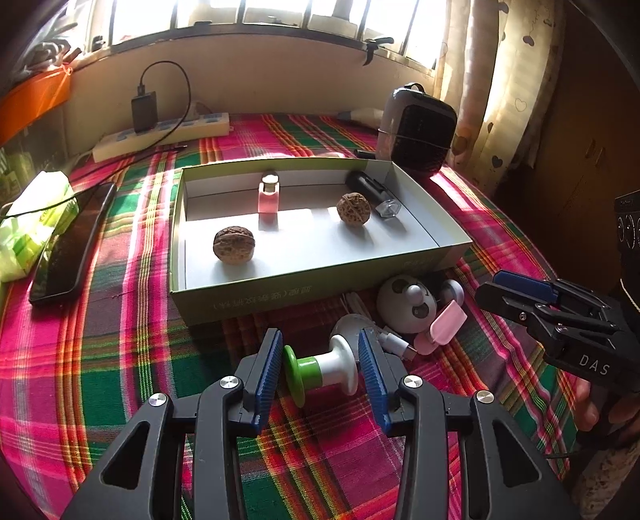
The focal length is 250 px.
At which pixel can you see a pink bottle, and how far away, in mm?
[269, 198], 203 mm

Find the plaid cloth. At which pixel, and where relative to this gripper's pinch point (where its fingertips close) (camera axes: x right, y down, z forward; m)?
(120, 360), offset (-0.124, 0.021, -0.021)

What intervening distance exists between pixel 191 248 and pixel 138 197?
0.12 m

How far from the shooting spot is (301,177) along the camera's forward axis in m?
0.25

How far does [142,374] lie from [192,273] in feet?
0.26

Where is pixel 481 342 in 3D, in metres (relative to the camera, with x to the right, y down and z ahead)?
(0.136, 0.059, 0.168)

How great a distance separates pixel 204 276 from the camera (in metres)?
0.16

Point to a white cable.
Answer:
(394, 344)

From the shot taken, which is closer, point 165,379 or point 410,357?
point 165,379

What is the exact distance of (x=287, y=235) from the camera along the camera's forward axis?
0.664 ft

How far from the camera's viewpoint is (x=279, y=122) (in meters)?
0.42

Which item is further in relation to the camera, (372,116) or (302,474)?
(372,116)

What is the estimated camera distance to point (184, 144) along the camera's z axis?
304 millimetres

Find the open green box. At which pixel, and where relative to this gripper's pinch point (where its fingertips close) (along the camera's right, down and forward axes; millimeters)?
(280, 298), offset (-23, -19, 15)

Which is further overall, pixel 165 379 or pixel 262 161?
pixel 262 161

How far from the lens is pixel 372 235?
22.5 centimetres

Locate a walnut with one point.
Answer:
(234, 250)

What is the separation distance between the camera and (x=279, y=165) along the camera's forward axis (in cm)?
22.8

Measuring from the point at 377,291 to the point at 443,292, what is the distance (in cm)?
5.5

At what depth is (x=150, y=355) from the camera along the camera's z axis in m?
0.12

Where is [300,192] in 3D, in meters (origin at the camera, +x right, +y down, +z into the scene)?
(-0.020, -0.082, 0.248)

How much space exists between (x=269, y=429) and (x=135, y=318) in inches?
4.43

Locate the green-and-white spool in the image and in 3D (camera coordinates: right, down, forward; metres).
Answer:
(322, 370), at (0.001, 0.048, 0.113)
